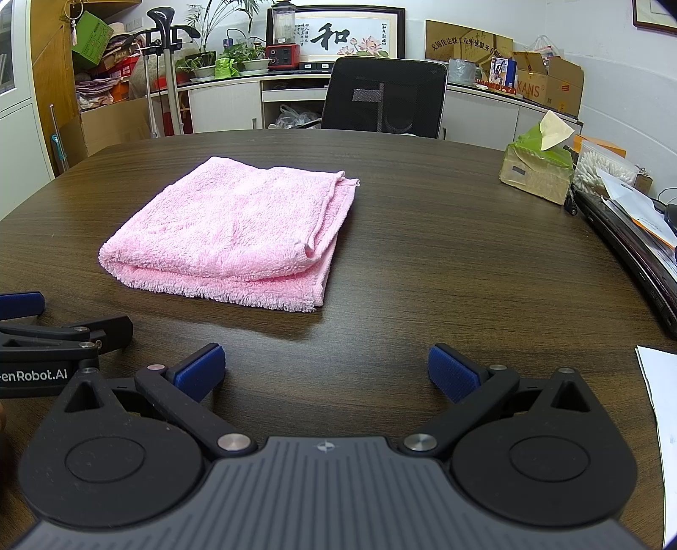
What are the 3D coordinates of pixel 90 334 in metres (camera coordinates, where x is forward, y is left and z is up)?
(0.114, 0.110, -0.026)

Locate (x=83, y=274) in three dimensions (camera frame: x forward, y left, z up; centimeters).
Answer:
(20.6, 20.5, 0.3)

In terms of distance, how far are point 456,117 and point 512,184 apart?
1179mm

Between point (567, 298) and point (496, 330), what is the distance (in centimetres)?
8.2

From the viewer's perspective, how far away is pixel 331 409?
0.439 ft

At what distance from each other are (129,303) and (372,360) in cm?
16.1

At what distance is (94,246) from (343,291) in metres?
0.239

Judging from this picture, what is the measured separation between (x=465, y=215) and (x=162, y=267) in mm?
258

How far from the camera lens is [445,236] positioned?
9.66 inches

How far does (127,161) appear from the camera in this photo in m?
0.446

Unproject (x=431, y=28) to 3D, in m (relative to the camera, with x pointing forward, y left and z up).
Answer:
(1.371, -0.613, 1.487)

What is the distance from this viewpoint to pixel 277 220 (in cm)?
21.7

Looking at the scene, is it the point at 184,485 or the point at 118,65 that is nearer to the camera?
the point at 184,485

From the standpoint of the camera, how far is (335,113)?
1.046m

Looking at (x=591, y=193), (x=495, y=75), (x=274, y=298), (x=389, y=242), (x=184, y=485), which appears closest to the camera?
(x=184, y=485)

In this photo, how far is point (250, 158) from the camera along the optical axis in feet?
1.301

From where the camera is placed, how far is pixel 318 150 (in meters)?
0.414

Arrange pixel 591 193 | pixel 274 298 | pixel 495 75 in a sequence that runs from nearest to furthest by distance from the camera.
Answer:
1. pixel 274 298
2. pixel 591 193
3. pixel 495 75

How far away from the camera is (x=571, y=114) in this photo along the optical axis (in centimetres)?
110.9

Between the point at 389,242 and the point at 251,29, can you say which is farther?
the point at 251,29

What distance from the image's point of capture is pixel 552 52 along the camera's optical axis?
997 mm

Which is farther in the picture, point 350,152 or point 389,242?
point 350,152

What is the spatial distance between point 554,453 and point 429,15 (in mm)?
2137
